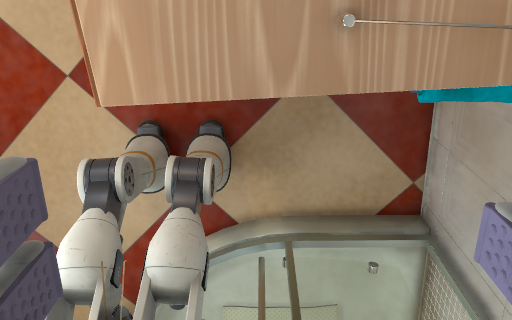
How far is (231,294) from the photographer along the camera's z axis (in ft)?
4.696

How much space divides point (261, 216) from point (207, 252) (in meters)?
0.592

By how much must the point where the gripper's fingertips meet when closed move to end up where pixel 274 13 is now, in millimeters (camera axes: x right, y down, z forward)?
(16, -164, 323)

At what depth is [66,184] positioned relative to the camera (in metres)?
1.349

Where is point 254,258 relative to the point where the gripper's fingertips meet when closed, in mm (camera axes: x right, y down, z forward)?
(-7, 274, 1246)

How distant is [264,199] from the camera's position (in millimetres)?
1361

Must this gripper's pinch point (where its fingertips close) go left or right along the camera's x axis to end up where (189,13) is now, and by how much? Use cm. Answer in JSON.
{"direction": "left", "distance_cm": 6.8}

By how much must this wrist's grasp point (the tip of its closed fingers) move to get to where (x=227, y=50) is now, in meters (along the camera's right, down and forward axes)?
(-0.031, -0.130, 0.336)

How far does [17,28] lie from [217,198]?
2.289 feet

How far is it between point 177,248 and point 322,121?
65.8cm

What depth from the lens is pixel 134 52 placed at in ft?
1.537

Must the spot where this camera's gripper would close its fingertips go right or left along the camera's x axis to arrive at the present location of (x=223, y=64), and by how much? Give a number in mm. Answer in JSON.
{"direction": "left", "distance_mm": 35}

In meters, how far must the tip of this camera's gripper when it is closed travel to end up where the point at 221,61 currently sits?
0.362

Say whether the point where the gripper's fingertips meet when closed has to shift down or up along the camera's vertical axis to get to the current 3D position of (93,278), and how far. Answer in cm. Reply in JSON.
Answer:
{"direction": "down", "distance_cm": 17.2}

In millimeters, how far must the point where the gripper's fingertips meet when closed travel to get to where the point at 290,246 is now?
1132

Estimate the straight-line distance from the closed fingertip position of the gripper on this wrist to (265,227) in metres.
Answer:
1.210

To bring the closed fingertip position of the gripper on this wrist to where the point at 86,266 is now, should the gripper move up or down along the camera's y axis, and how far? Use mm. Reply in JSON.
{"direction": "down", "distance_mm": 152}

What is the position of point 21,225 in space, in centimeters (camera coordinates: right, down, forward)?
(-5.8, 1.6, 11.5)

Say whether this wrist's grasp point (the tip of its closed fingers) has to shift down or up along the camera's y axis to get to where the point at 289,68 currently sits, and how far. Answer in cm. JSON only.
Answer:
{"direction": "up", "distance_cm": 11.3}

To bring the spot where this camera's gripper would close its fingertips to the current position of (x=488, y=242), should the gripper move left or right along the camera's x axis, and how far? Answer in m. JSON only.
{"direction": "right", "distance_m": 0.060}
